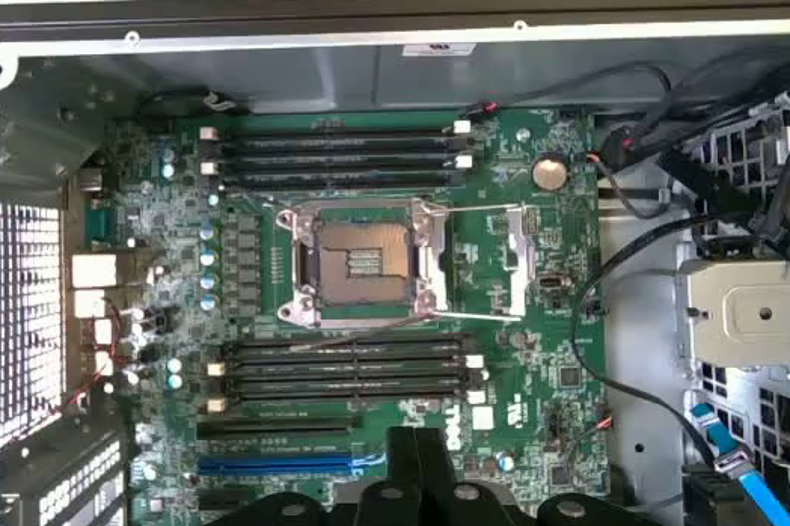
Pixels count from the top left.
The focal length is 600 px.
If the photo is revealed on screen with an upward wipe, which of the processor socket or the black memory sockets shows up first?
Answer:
the black memory sockets
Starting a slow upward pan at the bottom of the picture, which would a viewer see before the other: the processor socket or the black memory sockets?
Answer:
the black memory sockets
